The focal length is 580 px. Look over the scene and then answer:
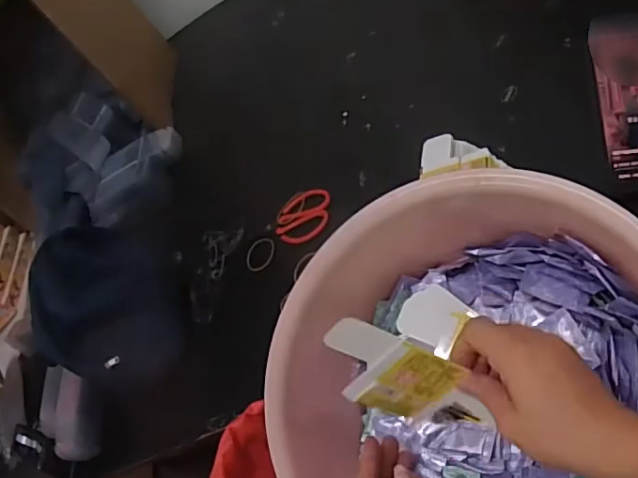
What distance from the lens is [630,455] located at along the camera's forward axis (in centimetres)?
26.2

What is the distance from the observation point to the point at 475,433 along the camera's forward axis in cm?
44.3

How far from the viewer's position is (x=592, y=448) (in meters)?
0.28

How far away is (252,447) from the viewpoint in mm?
573

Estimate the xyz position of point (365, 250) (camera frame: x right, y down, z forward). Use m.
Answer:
(0.036, 0.009, 0.455)

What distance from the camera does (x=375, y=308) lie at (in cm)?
52.4

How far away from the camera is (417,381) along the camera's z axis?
0.38 m

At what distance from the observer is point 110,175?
924 mm

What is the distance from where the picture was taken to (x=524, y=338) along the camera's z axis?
0.33m

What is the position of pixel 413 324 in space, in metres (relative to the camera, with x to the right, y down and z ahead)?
(0.082, 0.074, 0.495)

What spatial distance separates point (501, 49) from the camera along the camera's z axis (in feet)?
2.30

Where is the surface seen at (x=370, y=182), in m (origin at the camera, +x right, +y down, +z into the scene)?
(0.060, -0.068, 0.705)
